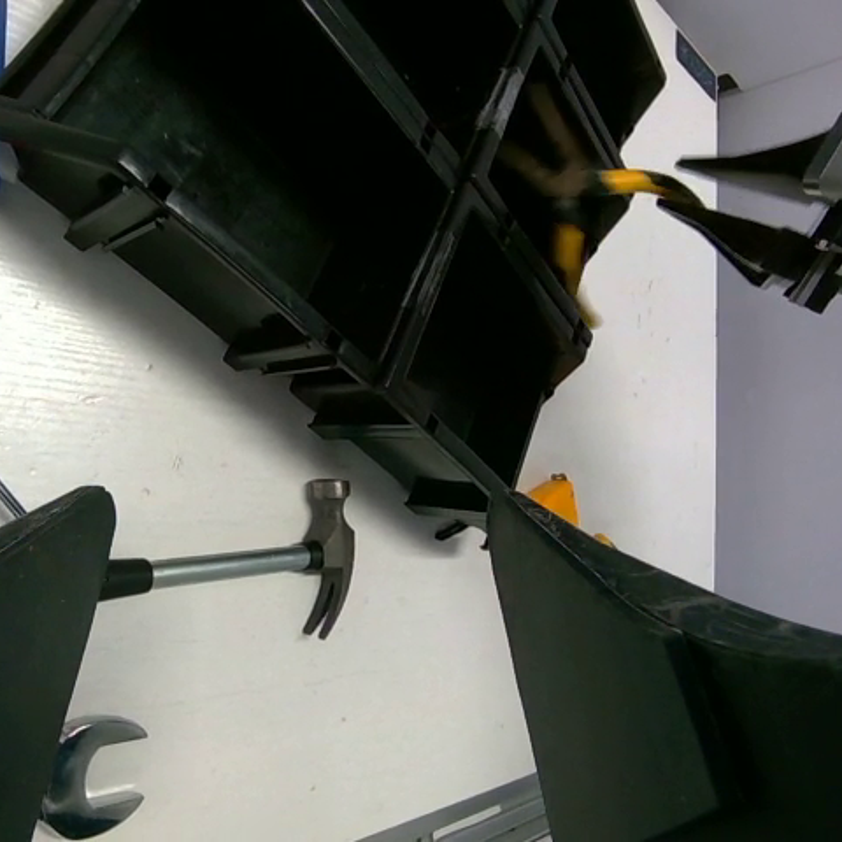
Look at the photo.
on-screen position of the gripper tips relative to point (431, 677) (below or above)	above
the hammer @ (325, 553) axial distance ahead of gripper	92 mm
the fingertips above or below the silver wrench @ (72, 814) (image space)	above
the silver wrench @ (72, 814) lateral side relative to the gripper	left
